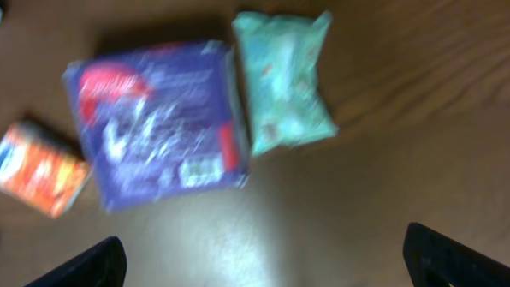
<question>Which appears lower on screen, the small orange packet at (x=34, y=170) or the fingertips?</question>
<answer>the fingertips</answer>
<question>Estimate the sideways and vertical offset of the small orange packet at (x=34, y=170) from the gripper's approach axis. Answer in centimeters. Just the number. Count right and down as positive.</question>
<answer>-20.7, 5.0</answer>
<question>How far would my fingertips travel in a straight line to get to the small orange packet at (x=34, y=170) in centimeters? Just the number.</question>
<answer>26.2</answer>
